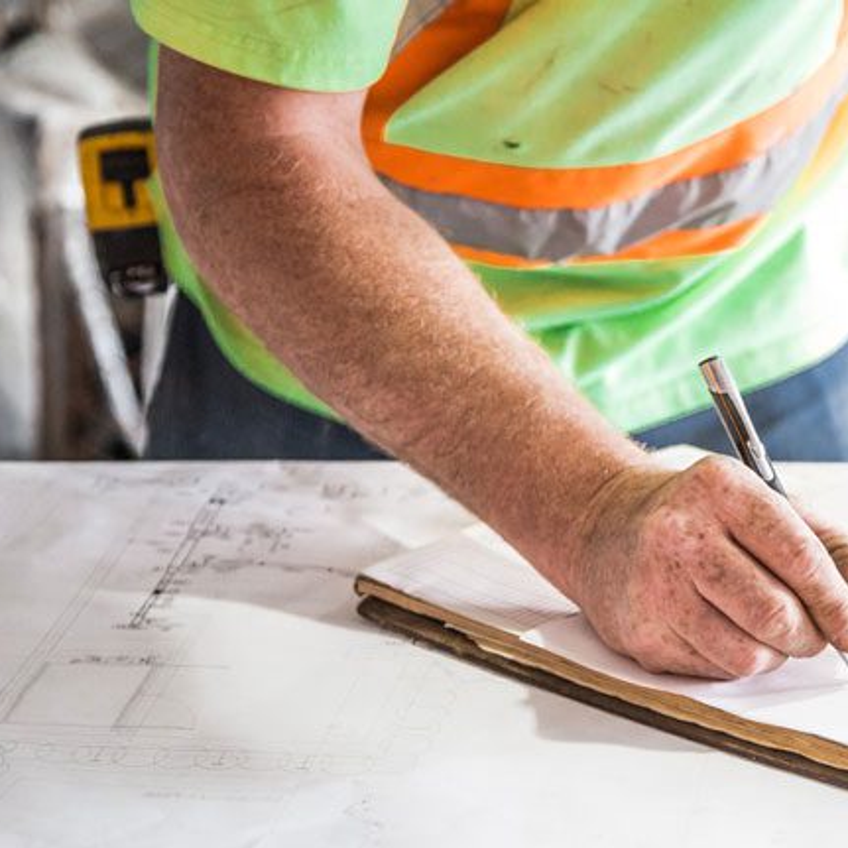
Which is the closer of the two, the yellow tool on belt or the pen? The pen
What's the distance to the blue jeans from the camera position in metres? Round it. About 1.4 m
